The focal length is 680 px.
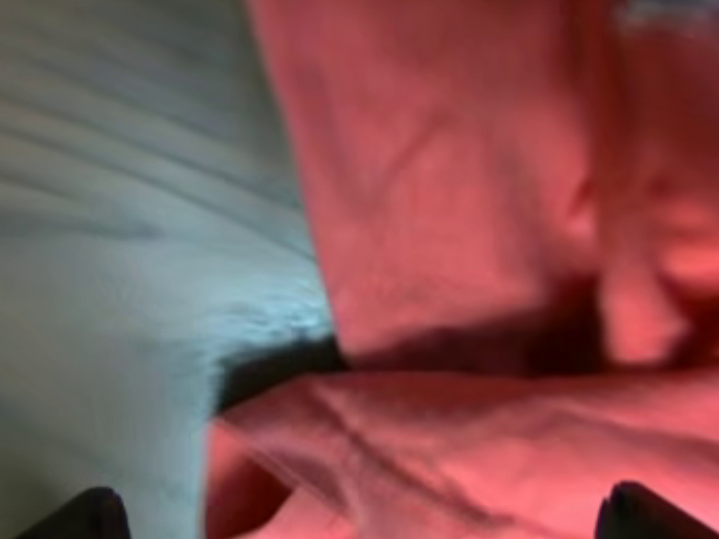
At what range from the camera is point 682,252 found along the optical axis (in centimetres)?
13.7

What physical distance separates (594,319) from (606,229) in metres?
0.02

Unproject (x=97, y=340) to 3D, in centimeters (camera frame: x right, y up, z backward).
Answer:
(-6.3, -1.7, -16.4)

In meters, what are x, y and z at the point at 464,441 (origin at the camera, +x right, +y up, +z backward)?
(0.023, -0.037, -0.148)

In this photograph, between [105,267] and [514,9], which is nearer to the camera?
[514,9]

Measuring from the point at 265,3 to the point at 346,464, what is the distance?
0.10 meters

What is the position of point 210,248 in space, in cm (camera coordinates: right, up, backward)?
(-3.4, 0.5, -15.5)

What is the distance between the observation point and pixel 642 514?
0.273 feet

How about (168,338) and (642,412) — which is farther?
(168,338)

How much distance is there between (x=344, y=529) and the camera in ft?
0.51

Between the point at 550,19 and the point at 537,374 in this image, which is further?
the point at 537,374

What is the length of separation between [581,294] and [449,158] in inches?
1.74

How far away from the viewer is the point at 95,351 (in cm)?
16.5

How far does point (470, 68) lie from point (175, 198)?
0.225 ft

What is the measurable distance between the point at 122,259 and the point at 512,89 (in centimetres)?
9.3

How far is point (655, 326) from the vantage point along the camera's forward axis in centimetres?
14.2

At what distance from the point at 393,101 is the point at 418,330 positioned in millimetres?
53

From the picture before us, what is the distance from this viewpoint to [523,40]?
0.437ft

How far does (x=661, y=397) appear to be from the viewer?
14.2cm

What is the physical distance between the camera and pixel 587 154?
0.14 metres

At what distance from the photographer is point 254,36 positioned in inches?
5.41
